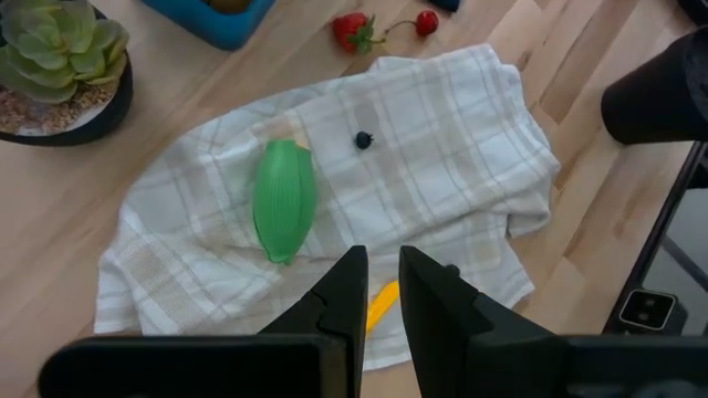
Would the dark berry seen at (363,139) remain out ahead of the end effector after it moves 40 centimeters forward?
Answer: Nope
